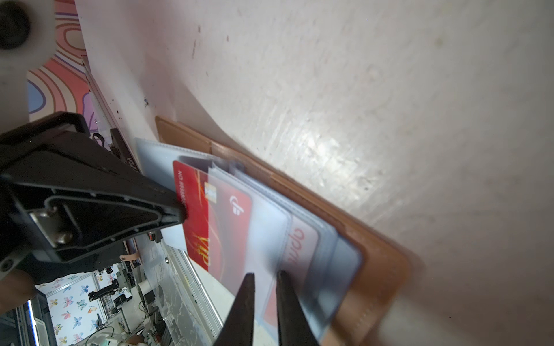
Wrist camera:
jaw tip to the red VIP credit card at x=218, y=206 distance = 4.4 cm.
